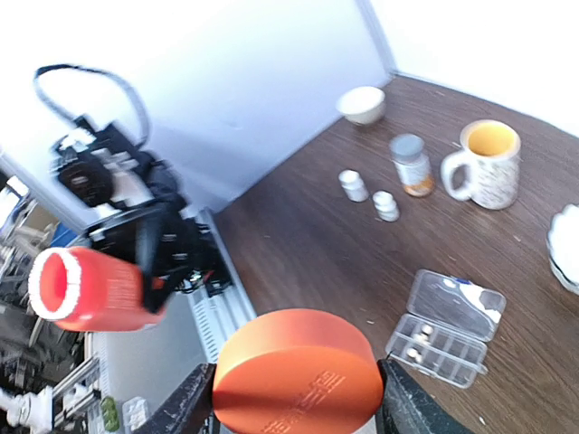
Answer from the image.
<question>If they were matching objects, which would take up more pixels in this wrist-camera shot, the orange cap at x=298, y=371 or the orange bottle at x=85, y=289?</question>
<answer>the orange cap</answer>
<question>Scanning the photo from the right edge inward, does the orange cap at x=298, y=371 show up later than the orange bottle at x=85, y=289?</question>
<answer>no</answer>
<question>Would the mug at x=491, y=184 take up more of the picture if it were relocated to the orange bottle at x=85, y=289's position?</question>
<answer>yes</answer>
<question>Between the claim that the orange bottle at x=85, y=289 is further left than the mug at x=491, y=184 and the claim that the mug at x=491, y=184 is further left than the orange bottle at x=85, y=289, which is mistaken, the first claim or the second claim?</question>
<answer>the second claim</answer>
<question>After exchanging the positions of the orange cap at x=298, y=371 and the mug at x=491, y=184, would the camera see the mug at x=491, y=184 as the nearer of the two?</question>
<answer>yes</answer>
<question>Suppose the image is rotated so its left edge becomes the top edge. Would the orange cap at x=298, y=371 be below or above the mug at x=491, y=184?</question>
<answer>above</answer>
